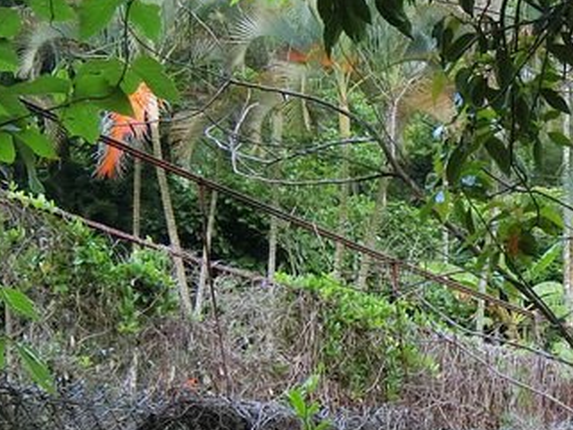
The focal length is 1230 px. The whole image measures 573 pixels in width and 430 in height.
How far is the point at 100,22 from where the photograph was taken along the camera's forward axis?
166cm

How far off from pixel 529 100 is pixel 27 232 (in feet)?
8.69

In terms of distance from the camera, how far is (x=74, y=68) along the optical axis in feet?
5.66

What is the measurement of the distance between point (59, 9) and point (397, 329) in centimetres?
322

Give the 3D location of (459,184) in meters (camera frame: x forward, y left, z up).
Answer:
(2.25, -0.32, 0.06)

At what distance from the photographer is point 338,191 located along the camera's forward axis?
16.9 metres

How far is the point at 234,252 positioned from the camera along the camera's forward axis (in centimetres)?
1879

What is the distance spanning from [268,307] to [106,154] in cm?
850

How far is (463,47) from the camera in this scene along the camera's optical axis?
214 cm

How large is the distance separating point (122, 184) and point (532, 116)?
16.2m

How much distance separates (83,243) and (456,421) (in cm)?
155

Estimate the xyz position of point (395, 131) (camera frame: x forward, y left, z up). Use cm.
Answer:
(888, -78, 60)

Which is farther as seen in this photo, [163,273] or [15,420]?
[163,273]

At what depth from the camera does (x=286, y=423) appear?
305 centimetres

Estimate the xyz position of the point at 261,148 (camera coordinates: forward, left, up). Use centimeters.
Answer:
(310, 6, 16)

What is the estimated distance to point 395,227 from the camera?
16.3 metres

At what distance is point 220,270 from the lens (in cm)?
518

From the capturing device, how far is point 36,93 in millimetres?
1604

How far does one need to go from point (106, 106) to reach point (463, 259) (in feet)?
3.96
